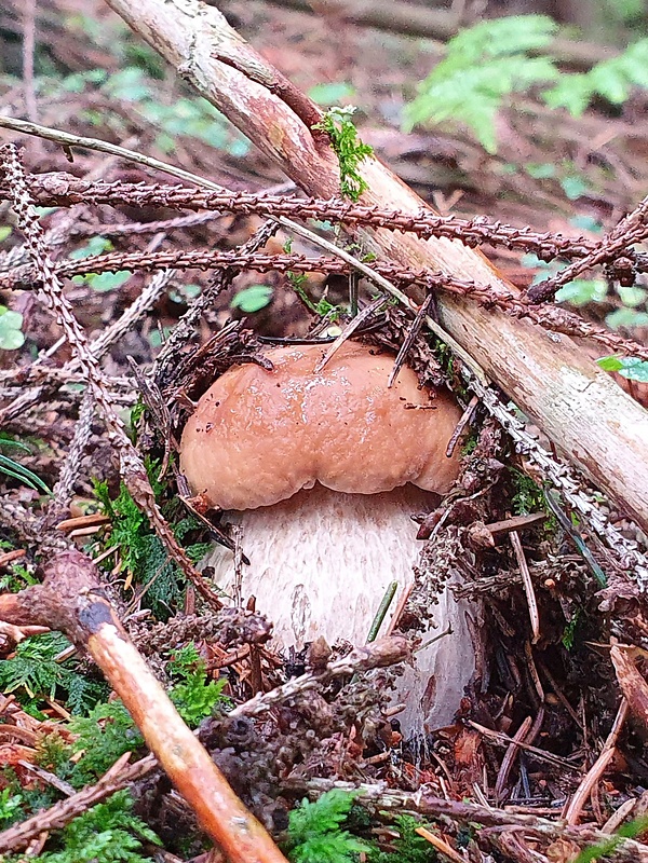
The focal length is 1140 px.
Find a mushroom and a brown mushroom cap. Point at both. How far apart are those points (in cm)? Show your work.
Mushroom: pixel (333, 501), depth ≈ 30.9 cm
Brown mushroom cap: pixel (316, 430), depth ≈ 28.6 cm
Offset across the image ≈ 2.0 cm
Depth offset = 30.9 − 28.6 = 2.3 cm
Total distance = √(offset across the image² + depth offset²) = √(2.0² + 2.3²) = 3.0 cm
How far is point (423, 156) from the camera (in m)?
0.593
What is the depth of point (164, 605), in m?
0.307
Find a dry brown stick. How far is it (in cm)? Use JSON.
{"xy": [596, 767], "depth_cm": 26.1}
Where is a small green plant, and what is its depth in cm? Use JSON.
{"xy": [484, 74], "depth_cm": 57.9}
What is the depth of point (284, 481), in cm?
29.0
